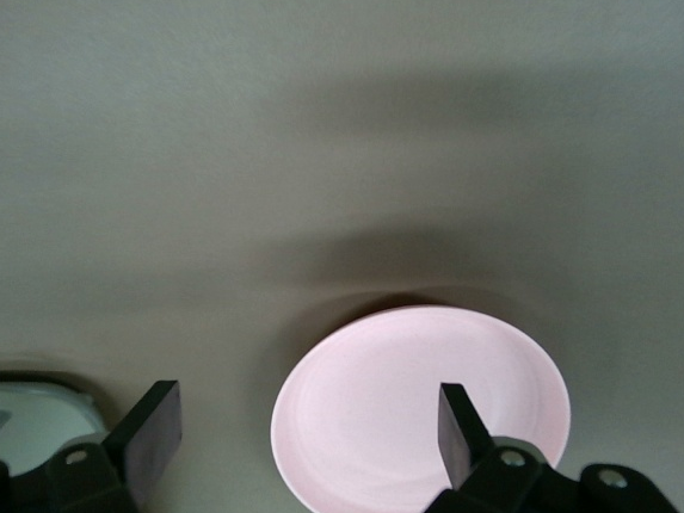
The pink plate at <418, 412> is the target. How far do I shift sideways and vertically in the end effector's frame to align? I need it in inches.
2.6 inches to the right, 3.0 inches down.

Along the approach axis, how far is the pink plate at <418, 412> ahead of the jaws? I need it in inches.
Approximately 6.2 inches.

